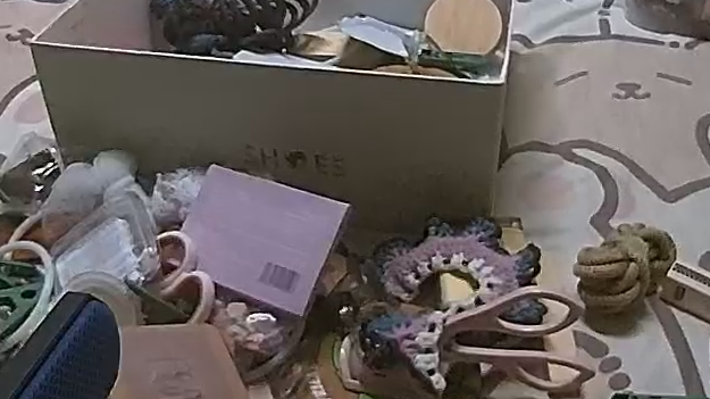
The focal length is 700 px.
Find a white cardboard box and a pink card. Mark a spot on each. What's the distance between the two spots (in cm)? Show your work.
White cardboard box: at (403, 148), depth ≈ 40.6 cm
Pink card: at (258, 235), depth ≈ 37.0 cm
Difference across the image ≈ 9.1 cm
Depth difference = 40.6 - 37.0 = 3.6 cm
Distance = √(difference across the image² + depth difference²) = √(9.1² + 3.6²) = 9.8 cm
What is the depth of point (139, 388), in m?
0.288
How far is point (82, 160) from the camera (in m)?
0.444
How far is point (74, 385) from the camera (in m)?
0.089
